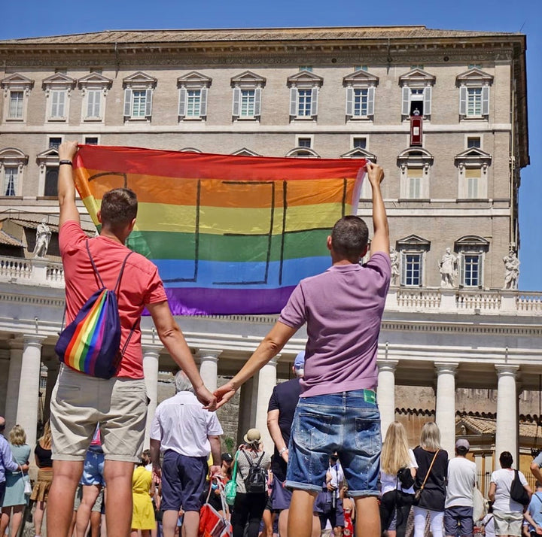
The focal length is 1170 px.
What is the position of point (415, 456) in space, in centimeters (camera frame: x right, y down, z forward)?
(186, 243, 1503)

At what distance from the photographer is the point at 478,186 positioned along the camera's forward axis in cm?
5809

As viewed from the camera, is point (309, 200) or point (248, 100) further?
point (248, 100)

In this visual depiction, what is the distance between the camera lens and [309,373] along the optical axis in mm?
8008

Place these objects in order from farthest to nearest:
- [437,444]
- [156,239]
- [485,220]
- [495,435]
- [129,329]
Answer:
[485,220], [495,435], [437,444], [156,239], [129,329]

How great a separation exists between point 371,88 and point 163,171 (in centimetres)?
4977

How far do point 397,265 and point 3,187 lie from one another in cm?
2305

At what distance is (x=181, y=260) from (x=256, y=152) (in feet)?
161

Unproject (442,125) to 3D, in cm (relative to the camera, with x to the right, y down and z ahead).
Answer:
(877, -734, 5969)

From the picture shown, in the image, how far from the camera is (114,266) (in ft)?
27.1

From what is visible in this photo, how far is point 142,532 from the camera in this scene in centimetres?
1595

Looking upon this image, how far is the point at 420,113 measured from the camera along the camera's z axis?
59875 millimetres

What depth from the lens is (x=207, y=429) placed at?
12.9 meters

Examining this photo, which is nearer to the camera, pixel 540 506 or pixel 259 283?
pixel 259 283

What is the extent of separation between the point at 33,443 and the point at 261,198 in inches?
1231

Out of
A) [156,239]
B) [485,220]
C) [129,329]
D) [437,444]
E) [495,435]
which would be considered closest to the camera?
[129,329]

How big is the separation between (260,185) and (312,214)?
26.7 inches

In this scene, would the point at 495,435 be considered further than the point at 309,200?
Yes

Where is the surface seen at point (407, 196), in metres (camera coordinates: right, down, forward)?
(6.86, -3.61, 58.56)

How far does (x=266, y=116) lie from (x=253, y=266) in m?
49.8

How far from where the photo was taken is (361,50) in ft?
199

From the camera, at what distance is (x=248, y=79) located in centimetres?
6144

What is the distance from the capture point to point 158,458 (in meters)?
12.8
